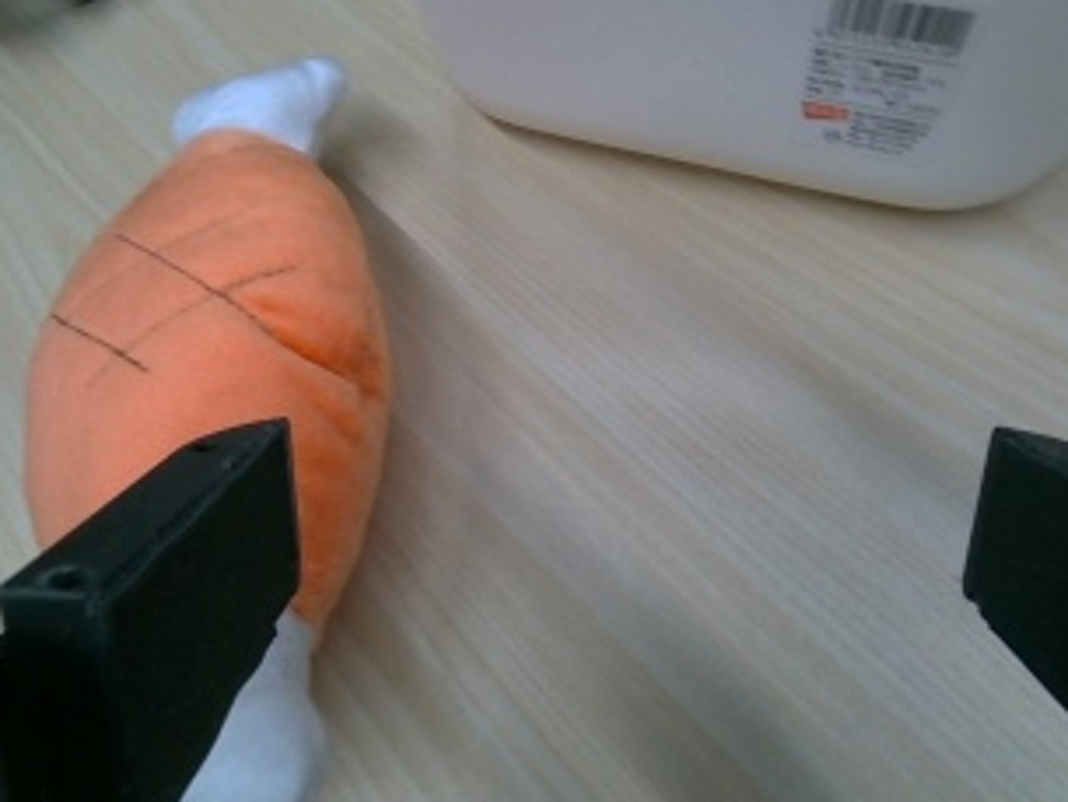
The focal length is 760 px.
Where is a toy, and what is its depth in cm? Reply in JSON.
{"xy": [215, 323], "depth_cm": 14.1}
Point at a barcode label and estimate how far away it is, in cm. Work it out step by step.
Position in the image: (898, 22)
Edge pixels: (832, 12), (967, 33)
Apparent span = √((967 - 832)² + (33 - 12)²) = 137 px
Physical span ≈ 2.4 cm
Depth = focal length · physical span / apparent span = 760 · 2.4 / 137 = 13.3 cm
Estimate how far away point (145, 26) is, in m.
0.269
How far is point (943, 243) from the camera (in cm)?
18.7
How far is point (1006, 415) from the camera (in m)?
0.166
